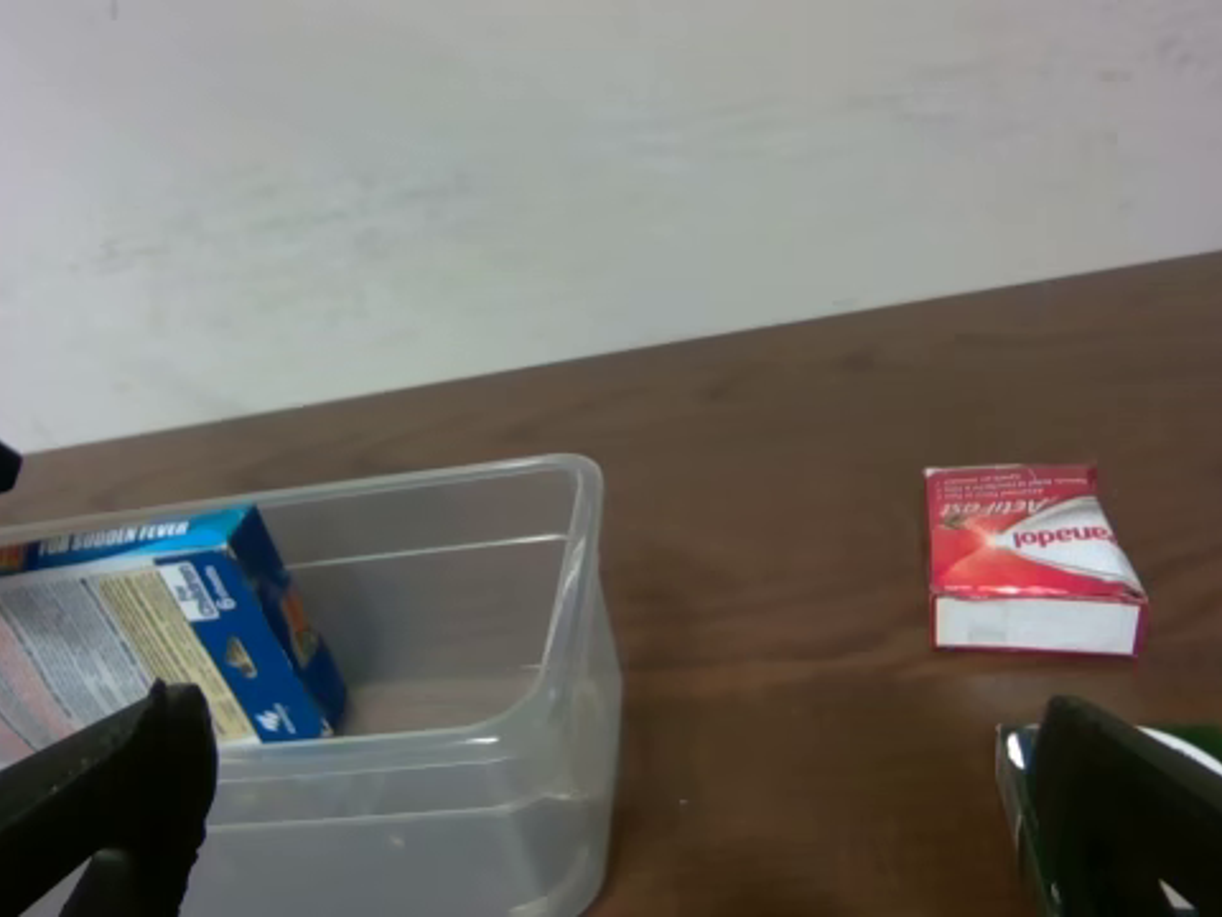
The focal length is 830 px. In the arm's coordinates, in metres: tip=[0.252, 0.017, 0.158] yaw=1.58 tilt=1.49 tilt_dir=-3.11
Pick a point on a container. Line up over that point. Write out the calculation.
Container: pixel (434, 816)
Going straight down, the gripper lands: below the picture
Error right in the picture ≈ -0.072 m
Error up in the picture ≈ 0.072 m
Picture right, in the arm's axes = (cos(yaw), sin(yaw)) = (cos(1.58), sin(1.58)) = (-0.009, 1.000)
Picture up, in the arm's axes = (-sin(yaw), cos(yaw)) = (-1.000, -0.009)
Move = error right * picture right + error up * picture up = -0.072 * (-0.009, 1.000) + 0.072 * (-1.000, -0.009) = (-0.071, -0.073) m
New position = tip + move = (0.252, 0.017) + (-0.071, -0.073) = (0.181, -0.056) m
Distance to move = sqrt((-0.071)^2 + (-0.073)^2) = 0.102 m
Lined up to begin with (within 0.02 m)? 0.102 >= 0.02, so no
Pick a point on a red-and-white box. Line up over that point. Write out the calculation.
Red-and-white box: pixel (1032, 582)
Going straight down, the gripper lands: below the picture
Error right in the picture ≈ 0.116 m
Error up in the picture ≈ 0.170 m
Picture right, in the arm's axes = (cos(yaw), sin(yaw)) = (cos(1.58), sin(1.58)) = (-0.009, 1.000)
Picture up, in the arm's axes = (-sin(yaw), cos(yaw)) = (-1.000, -0.009)
Move = error right * picture right + error up * picture up = 0.116 * (-0.009, 1.000) + 0.170 * (-1.000, -0.009) = (-0.171, 0.114) m
New position = tip + move = (0.252, 0.017) + (-0.171, 0.114) = (0.081, 0.131) m
Distance to move = sqrt((-0.171)^2 + 0.114^2) = 0.206 m
Lined up to begin with (within 0.02 m)? 0.206 >= 0.02, so no
